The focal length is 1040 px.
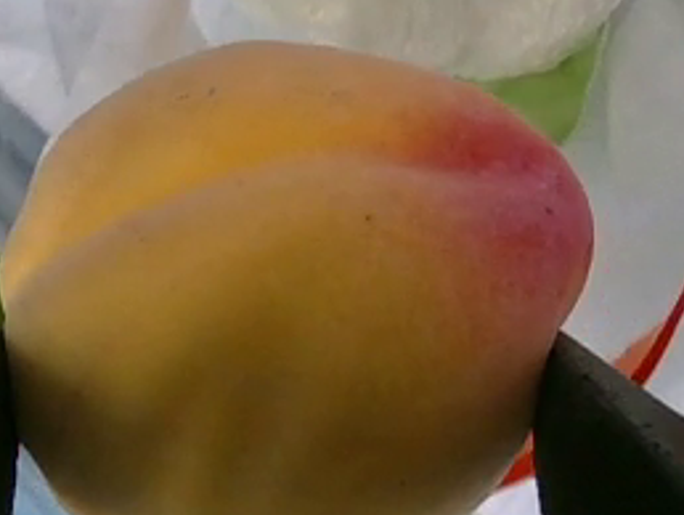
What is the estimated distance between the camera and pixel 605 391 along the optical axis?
0.12 m

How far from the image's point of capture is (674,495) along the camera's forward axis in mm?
96

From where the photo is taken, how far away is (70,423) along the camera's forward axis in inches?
5.11

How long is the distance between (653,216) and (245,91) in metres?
0.22

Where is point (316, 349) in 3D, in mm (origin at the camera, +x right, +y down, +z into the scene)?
(-3, 10, 121)

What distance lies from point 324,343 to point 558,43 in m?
0.19

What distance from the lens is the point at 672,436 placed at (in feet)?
0.35

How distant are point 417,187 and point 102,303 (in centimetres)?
4.1

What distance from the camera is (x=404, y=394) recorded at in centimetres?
12.5

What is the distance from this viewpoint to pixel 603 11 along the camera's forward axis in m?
0.29

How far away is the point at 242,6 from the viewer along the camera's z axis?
301 millimetres

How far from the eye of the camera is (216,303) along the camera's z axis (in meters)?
0.12

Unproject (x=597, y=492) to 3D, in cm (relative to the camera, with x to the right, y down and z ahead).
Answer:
(2.8, 2.6, 11.7)

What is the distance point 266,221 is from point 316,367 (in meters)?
0.02

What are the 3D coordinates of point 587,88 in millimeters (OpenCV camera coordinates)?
(70, -50, 305)

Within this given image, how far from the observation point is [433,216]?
12.5 centimetres

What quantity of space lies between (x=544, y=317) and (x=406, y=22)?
164 mm
